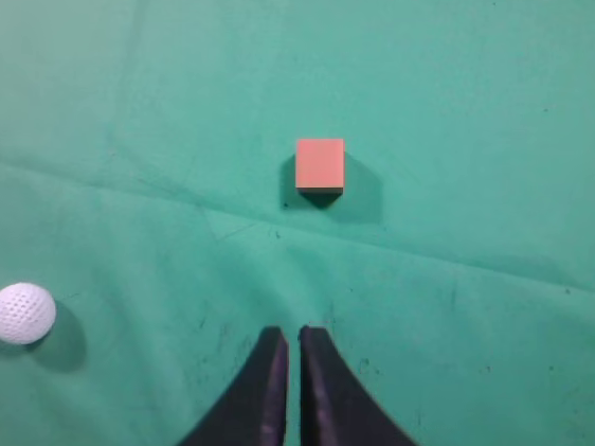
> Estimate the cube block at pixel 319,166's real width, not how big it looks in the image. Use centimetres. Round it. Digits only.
3
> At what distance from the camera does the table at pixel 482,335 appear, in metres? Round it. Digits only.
0.35
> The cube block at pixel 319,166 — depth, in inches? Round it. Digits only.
13
